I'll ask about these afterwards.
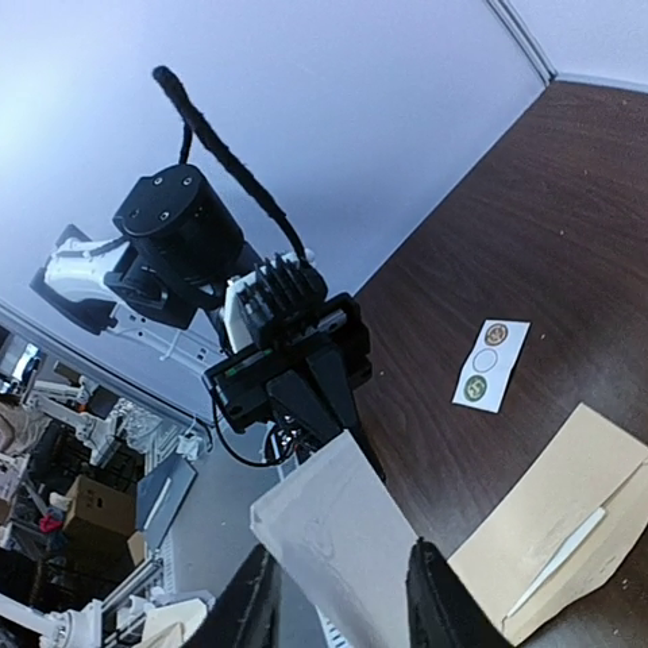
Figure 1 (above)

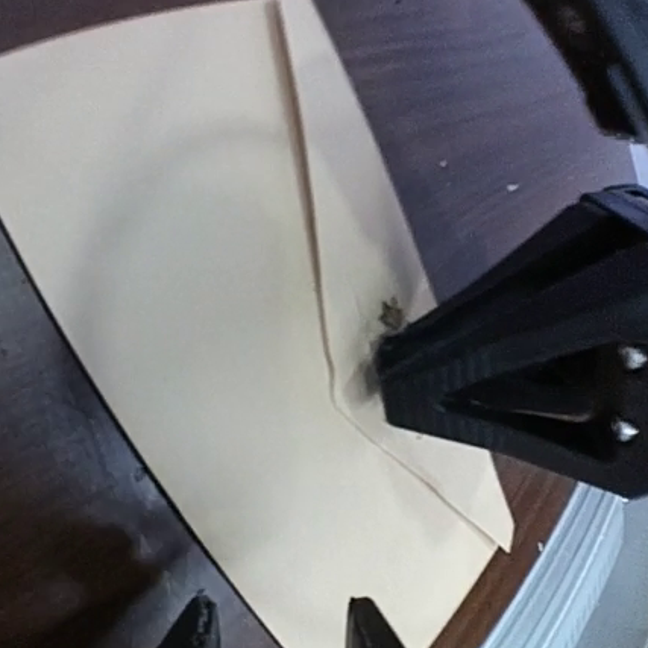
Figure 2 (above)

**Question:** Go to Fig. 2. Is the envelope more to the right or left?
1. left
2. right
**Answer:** 1

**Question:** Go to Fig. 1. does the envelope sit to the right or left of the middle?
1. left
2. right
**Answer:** 2

